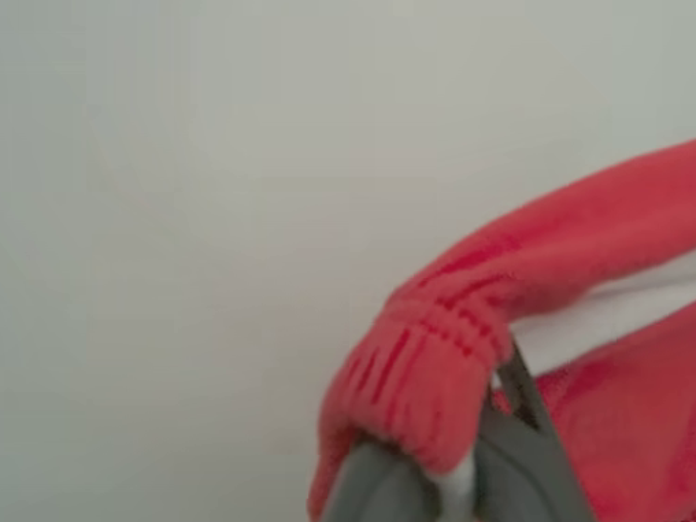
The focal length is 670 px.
Give the depth of the surface at (570, 82) relative to the camera.
A. 18.3 centimetres B. 33.0 centimetres
=> B
Estimate the true distance between the surface at (225, 110) and the surface at (10, 170).
A. 7.4 centimetres B. 1.8 centimetres C. 2.9 centimetres D. 4.6 centimetres
=> A
what is distance of the surface at (191, 22) to the camera
A. 23.9 centimetres B. 6.4 centimetres C. 12.4 centimetres D. 46.1 centimetres
=> A
How far is the surface at (192, 345) to the surface at (354, 69)?
A. 2.4 centimetres B. 4.3 centimetres C. 13.4 centimetres D. 7.6 centimetres
=> C
